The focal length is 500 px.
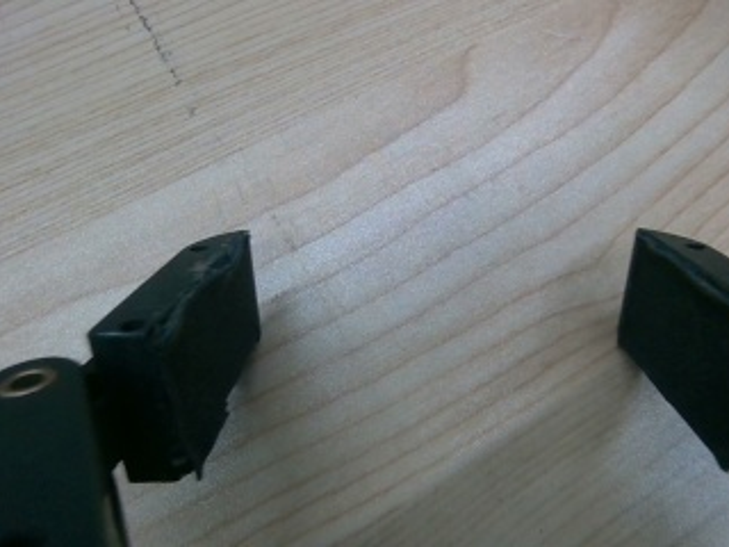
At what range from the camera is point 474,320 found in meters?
0.101

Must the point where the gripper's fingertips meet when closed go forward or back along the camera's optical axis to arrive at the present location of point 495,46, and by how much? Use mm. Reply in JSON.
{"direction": "forward", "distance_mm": 19}

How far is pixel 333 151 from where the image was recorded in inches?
4.70

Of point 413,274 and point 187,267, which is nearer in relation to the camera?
point 187,267

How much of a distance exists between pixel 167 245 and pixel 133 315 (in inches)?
1.96

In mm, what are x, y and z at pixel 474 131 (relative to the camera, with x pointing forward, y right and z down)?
(119, 27, -35)

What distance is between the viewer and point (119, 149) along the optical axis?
12.4 centimetres

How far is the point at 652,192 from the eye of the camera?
0.359 feet

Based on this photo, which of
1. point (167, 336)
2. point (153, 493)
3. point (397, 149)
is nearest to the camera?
point (167, 336)

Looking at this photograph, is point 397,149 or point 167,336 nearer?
point 167,336

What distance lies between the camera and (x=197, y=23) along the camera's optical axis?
13.9cm

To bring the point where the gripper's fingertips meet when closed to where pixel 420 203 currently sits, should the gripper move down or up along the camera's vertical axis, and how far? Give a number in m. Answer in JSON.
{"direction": "up", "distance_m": 0.018}

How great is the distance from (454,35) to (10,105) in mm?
115

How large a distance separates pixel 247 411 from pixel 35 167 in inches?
3.13

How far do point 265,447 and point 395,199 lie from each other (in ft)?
0.193

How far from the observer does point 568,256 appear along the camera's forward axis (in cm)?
10.5

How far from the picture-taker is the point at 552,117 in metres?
0.119

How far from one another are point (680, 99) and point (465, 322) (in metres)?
0.083

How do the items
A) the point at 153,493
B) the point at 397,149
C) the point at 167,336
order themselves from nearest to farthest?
the point at 167,336 < the point at 153,493 < the point at 397,149

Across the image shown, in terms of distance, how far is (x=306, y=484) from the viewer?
0.301 feet

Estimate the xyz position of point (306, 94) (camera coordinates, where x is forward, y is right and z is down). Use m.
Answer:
(0.127, -0.014, -0.045)

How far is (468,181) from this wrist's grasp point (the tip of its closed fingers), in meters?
0.024

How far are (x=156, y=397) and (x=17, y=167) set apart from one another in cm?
9.0

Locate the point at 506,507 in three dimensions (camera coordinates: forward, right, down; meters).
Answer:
(0.087, 0.026, 0.042)

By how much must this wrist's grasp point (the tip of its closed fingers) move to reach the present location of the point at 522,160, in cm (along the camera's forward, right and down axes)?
(0.5, 1.8, -2.9)

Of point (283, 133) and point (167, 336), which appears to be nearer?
point (167, 336)

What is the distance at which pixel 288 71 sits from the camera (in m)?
0.130
